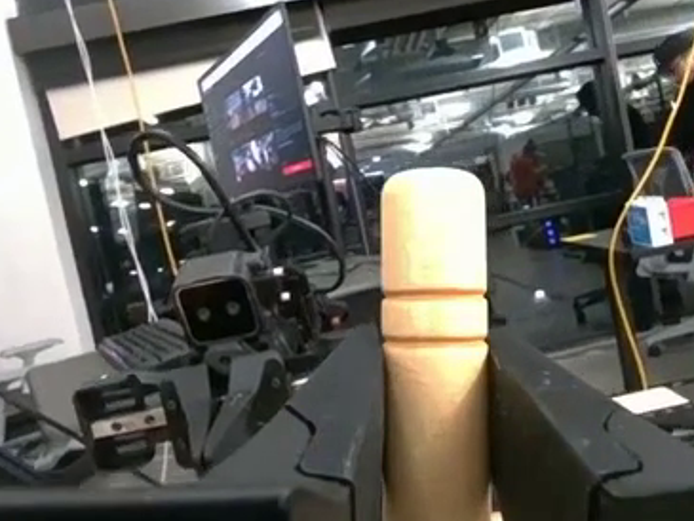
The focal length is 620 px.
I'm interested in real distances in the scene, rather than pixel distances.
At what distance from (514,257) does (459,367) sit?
3.440 m

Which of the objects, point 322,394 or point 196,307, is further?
point 196,307

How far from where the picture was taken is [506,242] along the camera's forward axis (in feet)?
11.121

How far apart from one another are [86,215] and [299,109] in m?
2.483

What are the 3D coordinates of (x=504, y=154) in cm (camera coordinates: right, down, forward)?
(87.6, -58.5, 332.1)

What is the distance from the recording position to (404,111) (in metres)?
3.289

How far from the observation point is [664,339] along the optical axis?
2.896 m

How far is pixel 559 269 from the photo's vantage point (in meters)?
3.388

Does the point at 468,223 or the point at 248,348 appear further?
the point at 248,348

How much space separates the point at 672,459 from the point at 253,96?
47.46 inches

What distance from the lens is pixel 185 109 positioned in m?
3.078

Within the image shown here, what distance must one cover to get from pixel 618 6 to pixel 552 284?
5.039 feet

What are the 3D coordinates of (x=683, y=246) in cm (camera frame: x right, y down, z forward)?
(114.9, -4.9, 201.3)

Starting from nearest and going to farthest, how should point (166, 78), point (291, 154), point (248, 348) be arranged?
point (248, 348)
point (291, 154)
point (166, 78)

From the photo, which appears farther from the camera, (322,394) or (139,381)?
(139,381)

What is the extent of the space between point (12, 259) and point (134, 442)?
9.843 feet

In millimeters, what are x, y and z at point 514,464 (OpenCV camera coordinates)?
(22, 27, 81)

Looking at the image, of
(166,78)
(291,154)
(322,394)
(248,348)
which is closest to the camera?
(322,394)

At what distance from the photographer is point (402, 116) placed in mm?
3292

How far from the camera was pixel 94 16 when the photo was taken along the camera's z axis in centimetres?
293.2

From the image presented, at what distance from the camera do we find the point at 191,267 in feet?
1.274

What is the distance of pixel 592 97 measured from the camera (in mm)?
3263

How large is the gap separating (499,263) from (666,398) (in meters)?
2.808
